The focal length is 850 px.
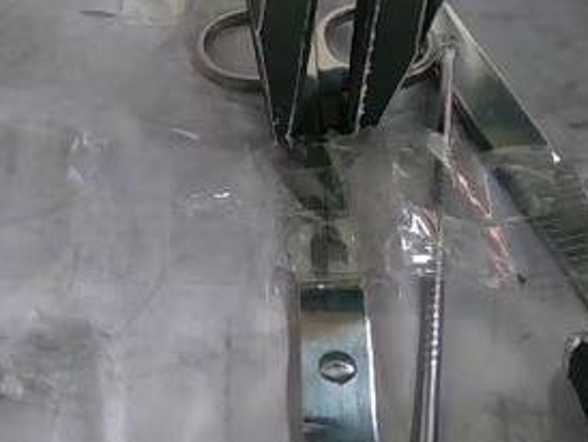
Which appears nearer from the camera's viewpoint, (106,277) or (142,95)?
(106,277)

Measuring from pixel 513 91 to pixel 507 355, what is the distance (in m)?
0.059

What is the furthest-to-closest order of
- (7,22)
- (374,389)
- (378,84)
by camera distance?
(7,22) → (378,84) → (374,389)

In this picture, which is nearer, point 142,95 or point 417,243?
point 417,243

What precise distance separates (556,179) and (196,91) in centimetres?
6.2

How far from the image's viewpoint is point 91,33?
167mm

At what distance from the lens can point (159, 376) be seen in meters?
0.108

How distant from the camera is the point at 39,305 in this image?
0.115m

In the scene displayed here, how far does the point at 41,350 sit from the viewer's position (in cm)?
11.0

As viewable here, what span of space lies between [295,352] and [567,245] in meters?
0.043

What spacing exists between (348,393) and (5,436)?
4.3cm

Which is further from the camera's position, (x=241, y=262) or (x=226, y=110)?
(x=226, y=110)

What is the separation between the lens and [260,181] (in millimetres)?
135

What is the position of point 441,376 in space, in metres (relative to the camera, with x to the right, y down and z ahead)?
(0.018, 0.020, 0.109)

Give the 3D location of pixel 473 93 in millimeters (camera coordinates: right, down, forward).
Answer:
(30, -22, 152)

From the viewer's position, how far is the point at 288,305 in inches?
4.61

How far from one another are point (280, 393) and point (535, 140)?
0.211 ft

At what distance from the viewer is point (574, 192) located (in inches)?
5.28

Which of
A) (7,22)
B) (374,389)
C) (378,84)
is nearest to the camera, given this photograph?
(374,389)

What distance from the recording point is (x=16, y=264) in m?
0.120

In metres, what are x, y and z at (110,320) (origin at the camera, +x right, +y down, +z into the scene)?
(-0.025, 0.014, 0.114)

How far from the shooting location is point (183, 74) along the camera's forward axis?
15.6 centimetres
